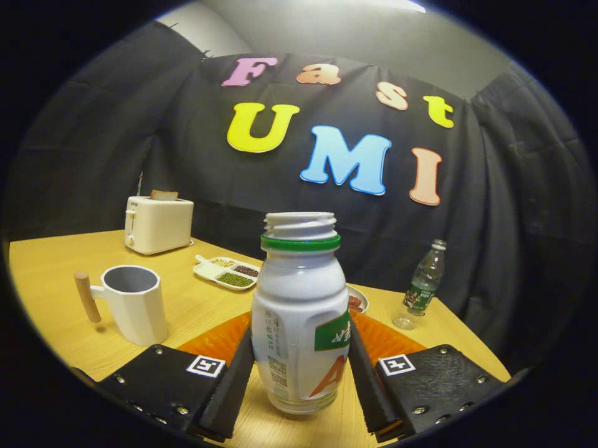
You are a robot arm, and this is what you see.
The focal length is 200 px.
**Question:** Given the white bottle at (299, 312) and the spot at (450, 323), return the one farther from the camera.
**Answer:** spot at (450, 323)

**Question:** Can you tell how far the spot at (141, 222) is from the camera? I need it in cm. Digits only.
**Answer:** 39.5

**Question:** Estimate how far from the lens the spot at (224, 216) is. I need it in cm. Digits only.
**Answer:** 77.1

**Question:** Estimate, in the real 3D scene, the distance from the spot at (141, 222) to the white bottle at (299, 312). I need it in cm. Digits only.
**Answer:** 50.6

**Question:** How far away does the spot at (457, 142) sit from the point where this was shot? I need it in cm. Digits only.
**Answer:** 68.4

